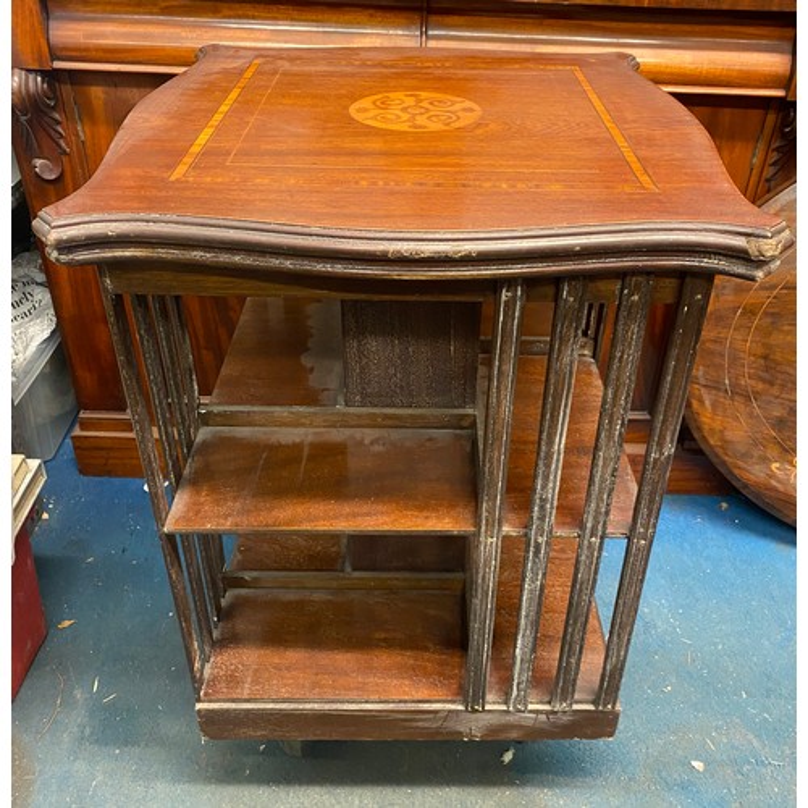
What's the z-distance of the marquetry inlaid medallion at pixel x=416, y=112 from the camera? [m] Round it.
~1.38 meters

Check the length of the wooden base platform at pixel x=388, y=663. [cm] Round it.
~46 centimeters

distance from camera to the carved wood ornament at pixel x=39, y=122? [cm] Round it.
~169 centimeters

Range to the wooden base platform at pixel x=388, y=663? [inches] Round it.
~60 inches

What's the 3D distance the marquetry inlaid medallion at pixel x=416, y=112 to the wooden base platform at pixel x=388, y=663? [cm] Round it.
~63 centimeters

